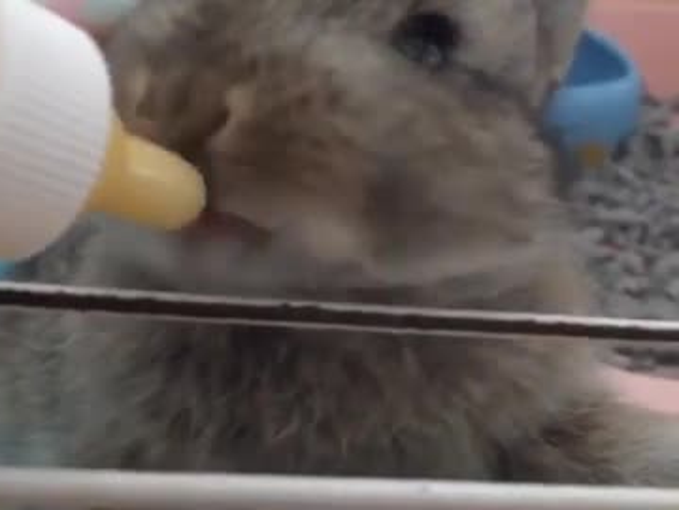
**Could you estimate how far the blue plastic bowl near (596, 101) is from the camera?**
The range from the camera to the blue plastic bowl near (596, 101) is 95 cm.

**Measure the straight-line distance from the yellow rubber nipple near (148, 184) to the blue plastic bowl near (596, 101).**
The vector from the yellow rubber nipple near (148, 184) to the blue plastic bowl near (596, 101) has a length of 52 cm.

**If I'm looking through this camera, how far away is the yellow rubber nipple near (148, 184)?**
From the lens, the yellow rubber nipple near (148, 184) is about 45 cm away.

